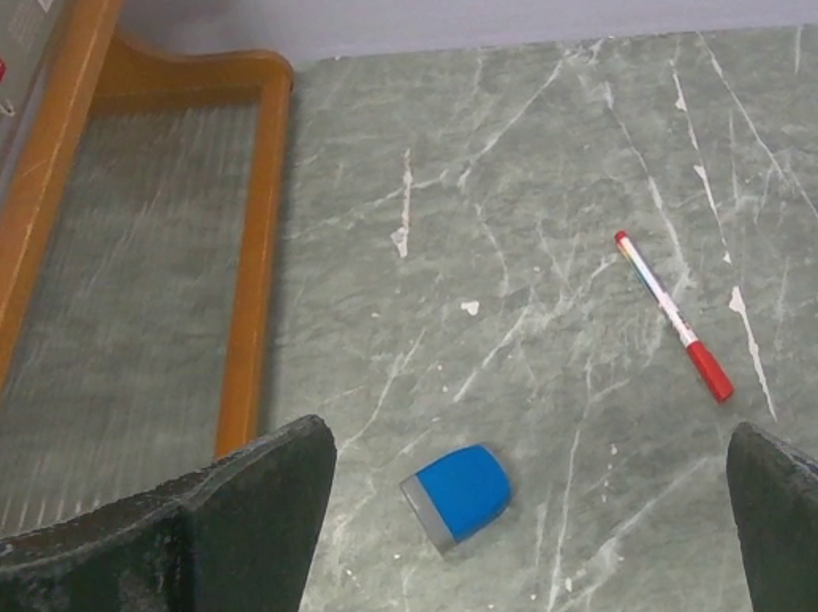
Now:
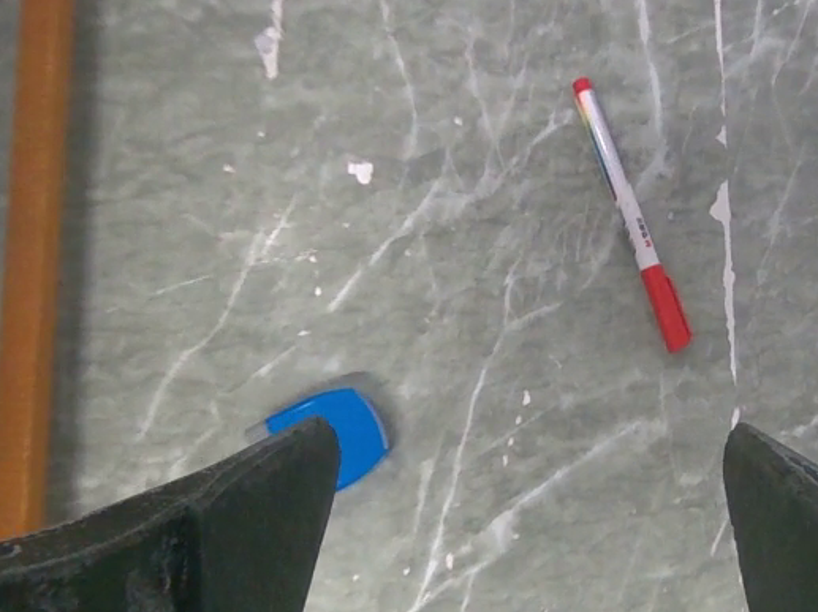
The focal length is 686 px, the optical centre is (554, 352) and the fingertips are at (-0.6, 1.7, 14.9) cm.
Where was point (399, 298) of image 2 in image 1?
[506, 387]
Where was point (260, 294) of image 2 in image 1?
[401, 395]
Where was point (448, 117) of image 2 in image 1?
[529, 267]
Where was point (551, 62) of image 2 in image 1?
[597, 226]
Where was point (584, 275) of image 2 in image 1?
[644, 358]
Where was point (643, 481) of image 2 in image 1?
[718, 504]
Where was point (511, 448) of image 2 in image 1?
[607, 488]
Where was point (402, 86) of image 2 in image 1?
[495, 252]
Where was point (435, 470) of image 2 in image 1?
[548, 511]
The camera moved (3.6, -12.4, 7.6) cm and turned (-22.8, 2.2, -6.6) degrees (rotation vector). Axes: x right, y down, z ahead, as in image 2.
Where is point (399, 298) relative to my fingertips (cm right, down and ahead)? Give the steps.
Match in image 1: (506, 387)
Lens distortion: small
Without the rotation = (506, 387) rotated by (22.8, -2.2, 6.6) degrees = (488, 96)
Disparity in y = 96 - 298 = -202 px
Pixels from centre = 96 - 352 = -256 px
Depth = (focal length · move down - pixels from centre · move ahead) / disparity = (686 · (-12.4) - (-256) · 7.6) / (-202) = (-8506.4 - (-1945.6)) / (-202) = -6560.8 / (-202) = 32.5 cm
Right of the camera = (x - centre x) · depth / focal length = (399 - 554) · 32.5 / 686 = -7.3 cm
Down from the camera = (y - centre y) · depth / focal length = (298 - 352) · 32.5 / 686 = -2.6 cm
From the fingertips = (right, down, depth) - fingertips = (-7.3, -2.6, 32.5) - (-0.6, 1.7, 14.9) = (-6.7, -4.3, 17.6) cm
Is that point where the fingertips would close? no
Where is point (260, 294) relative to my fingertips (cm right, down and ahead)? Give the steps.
Match in image 1: (401, 395)
Lens distortion: small
Without the rotation = (401, 395) rotated by (22.8, -2.2, 6.6) degrees = (375, 91)
Disparity in y = 91 - 294 = -203 px
Pixels from centre = 91 - 352 = -261 px
Depth = (focal length · move down - pixels from centre · move ahead) / disparity = (686 · (-12.4) - (-261) · 7.6) / (-203) = (-8506.4 - (-1983.6)) / (-203) = -6522.8 / (-203) = 32.1 cm
Right of the camera = (x - centre x) · depth / focal length = (260 - 554) · 32.1 / 686 = -13.8 cm
Down from the camera = (y - centre y) · depth / focal length = (294 - 352) · 32.1 / 686 = -2.7 cm
From the fingertips = (right, down, depth) - fingertips = (-13.8, -2.7, 32.1) - (-0.6, 1.7, 14.9) = (-13.2, -4.4, 17.2) cm
Is that point where the fingertips would close? no
